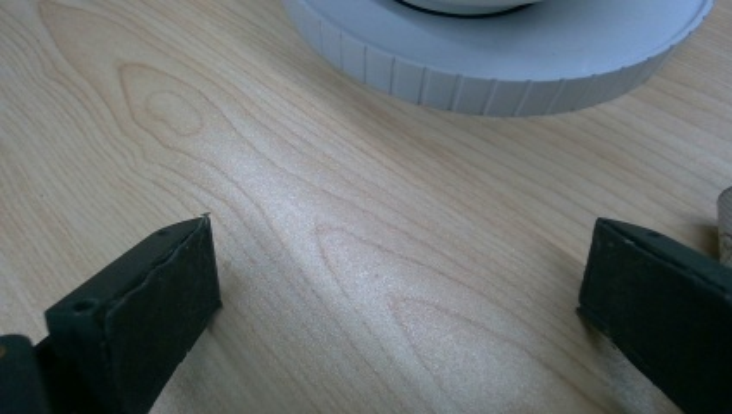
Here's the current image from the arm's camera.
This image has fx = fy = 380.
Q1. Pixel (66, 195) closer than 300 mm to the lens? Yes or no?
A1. yes

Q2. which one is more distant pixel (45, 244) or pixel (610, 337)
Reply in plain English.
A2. Looks like pixel (45, 244).

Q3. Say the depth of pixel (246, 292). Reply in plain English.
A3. The camera is 96 mm from pixel (246, 292).

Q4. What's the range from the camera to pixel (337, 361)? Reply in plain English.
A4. It's about 89 mm away.

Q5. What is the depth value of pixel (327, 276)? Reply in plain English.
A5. Somewhere near 98 mm.

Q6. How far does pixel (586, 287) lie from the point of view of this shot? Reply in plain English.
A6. Close to 86 mm.

